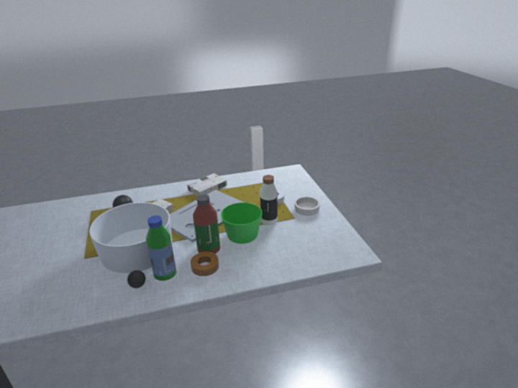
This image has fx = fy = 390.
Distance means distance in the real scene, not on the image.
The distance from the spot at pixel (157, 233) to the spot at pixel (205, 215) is 12.3 centimeters.
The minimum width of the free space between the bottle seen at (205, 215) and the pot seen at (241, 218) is 1.6 centimeters.
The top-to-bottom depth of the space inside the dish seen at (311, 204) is 1.8 centimeters.
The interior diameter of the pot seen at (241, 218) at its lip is 10.2 centimeters.
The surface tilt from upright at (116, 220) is 4°.
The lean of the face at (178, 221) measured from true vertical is 90°.
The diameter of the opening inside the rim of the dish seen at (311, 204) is 6.3 centimeters.
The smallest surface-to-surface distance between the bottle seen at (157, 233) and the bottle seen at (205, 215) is 7.2 centimeters.
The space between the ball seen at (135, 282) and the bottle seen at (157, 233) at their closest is 2.0 centimeters.
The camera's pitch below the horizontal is 30°.
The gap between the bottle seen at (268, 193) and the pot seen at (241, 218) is 1.9 centimeters.
